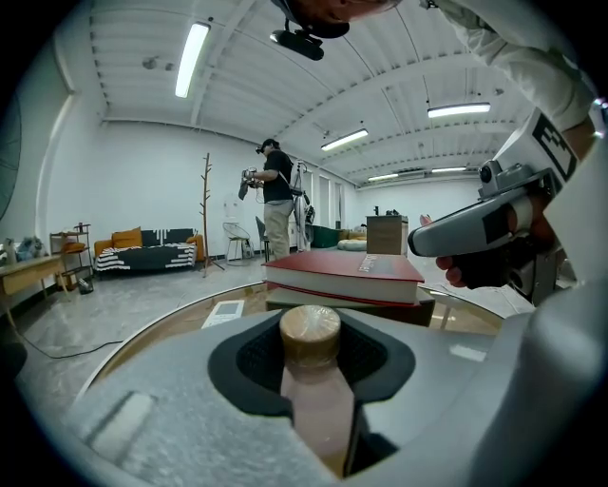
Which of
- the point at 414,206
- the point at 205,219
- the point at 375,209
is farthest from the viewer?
the point at 414,206

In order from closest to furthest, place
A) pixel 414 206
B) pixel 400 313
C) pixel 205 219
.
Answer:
pixel 400 313 → pixel 205 219 → pixel 414 206

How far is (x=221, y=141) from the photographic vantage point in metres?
2.411

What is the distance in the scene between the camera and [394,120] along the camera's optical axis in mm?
2160

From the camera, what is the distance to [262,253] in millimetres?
3242

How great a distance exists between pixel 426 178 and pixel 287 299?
6.667 meters

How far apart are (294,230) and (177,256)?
241.0 cm

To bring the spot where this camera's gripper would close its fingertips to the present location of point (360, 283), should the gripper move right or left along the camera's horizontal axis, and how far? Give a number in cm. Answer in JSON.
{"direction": "right", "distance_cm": 6.1}

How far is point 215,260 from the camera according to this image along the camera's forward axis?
257.1 centimetres

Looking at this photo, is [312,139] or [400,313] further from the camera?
[312,139]

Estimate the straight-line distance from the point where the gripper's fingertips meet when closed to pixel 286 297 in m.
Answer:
0.097

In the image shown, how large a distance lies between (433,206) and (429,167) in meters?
1.496

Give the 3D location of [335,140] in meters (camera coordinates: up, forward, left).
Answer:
(2.268, 2.771, -0.666)

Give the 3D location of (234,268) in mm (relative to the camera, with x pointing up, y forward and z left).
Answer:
(-412, 2062, 1107)

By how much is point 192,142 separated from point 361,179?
5.662 m

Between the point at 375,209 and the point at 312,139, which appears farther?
the point at 312,139

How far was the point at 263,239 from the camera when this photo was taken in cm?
219.6

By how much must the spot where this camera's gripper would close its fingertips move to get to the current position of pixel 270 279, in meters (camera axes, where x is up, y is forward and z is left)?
(-0.012, 0.132, 0.070)

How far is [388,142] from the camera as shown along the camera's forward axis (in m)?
2.879

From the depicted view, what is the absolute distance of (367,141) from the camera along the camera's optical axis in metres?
3.107

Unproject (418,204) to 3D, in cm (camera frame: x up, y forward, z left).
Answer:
(148.2, 477.8, -449.1)

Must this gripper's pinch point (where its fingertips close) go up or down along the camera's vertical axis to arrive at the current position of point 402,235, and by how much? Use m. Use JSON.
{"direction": "up", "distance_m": 0.138}

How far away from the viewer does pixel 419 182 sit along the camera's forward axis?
451.0 cm

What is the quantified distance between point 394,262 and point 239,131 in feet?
12.215

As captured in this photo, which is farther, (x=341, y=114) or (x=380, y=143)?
(x=380, y=143)

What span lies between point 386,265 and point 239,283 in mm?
1583

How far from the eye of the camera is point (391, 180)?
5.126 m
